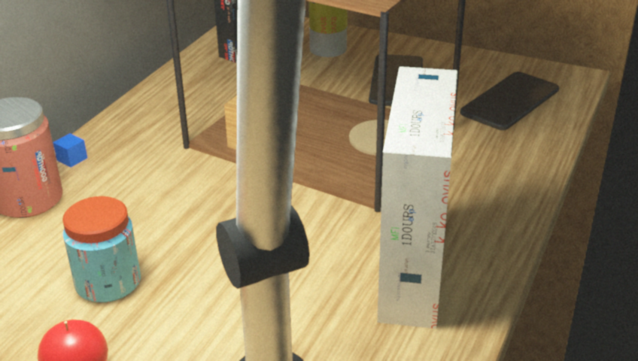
Would you say the spot at (288,167) is behind the box at (415,196), depth-wise, from the camera's view? Write 1 for yes and 0 for no.
0

Could you estimate how far the jar at (101,249) is from the camera, in inches? Leave out the unit.
33.9

Say the depth of the spot at (608,350). Use inches. Leave out the unit.
82.1

The phone at (509,101) vs the spot at (530,54): is the first one nearer the camera? Write 1 for yes and 0 for no.
1

The cube at (70,150) — depth, in inches? Leave out the unit.
43.6

Which is farther out, the spot at (419,271) or the spot at (318,90)?
spot at (318,90)

